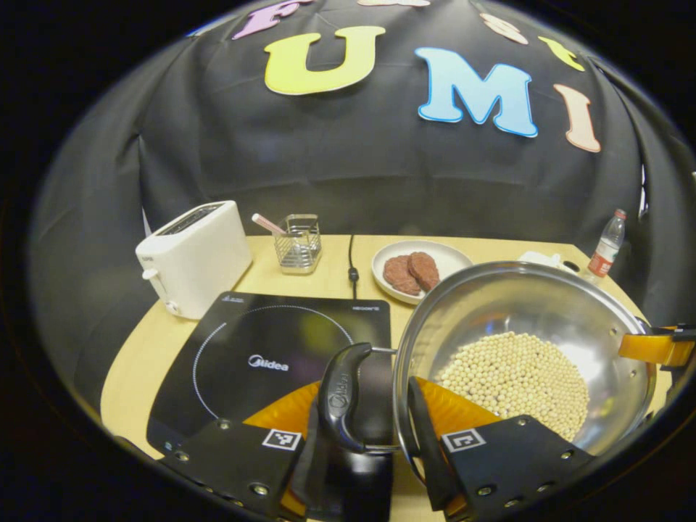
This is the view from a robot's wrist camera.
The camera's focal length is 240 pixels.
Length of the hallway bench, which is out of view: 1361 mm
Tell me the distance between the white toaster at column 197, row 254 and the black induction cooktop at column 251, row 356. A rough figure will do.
I'd say 23 centimeters.
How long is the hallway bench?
The hallway bench is 1361 mm long.
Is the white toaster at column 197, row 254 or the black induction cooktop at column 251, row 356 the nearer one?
It looks like the black induction cooktop is nearer.
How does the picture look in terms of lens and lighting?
It is a fisheye view with dark, rounded edges and a fairly well-lit tabletop.
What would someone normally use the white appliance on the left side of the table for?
Toasting bread
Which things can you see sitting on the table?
Toaster, wire basket, cooktop, plate of patties, metal pot, bottle
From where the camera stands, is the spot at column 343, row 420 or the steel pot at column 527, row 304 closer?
It looks like the spot at column 343, row 420 is nearer.
